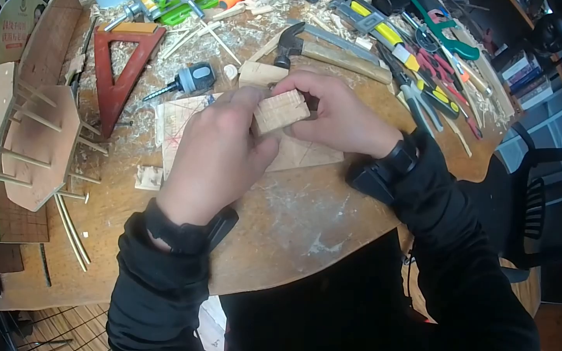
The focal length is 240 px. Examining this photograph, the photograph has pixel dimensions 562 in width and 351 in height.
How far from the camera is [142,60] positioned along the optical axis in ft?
0.94

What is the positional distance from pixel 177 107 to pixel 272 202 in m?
0.18

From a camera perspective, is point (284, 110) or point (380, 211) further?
point (380, 211)

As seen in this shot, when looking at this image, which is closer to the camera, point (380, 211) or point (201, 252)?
point (201, 252)

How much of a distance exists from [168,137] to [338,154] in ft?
0.72

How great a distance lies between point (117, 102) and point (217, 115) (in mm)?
207

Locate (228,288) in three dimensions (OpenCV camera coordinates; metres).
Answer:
(-0.062, 0.140, 0.267)

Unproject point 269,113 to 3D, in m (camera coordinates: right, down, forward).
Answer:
(-0.012, -0.067, 0.254)

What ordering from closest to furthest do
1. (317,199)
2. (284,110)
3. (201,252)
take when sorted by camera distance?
(201,252)
(284,110)
(317,199)

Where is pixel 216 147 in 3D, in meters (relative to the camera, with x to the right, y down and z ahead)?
(-0.052, -0.024, 0.190)

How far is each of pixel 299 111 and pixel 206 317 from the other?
987 mm

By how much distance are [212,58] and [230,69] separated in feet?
0.16

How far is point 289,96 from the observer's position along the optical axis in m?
0.26

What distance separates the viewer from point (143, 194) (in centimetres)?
27.1

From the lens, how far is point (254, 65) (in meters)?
0.29

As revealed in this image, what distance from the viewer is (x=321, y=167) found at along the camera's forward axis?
30.8 centimetres

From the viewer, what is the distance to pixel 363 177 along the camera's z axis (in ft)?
0.88

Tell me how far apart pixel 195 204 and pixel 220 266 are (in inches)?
4.67

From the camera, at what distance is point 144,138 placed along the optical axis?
0.932 feet

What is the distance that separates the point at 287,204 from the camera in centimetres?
29.5

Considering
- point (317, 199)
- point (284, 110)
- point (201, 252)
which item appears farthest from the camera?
point (317, 199)

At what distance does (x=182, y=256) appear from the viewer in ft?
0.64
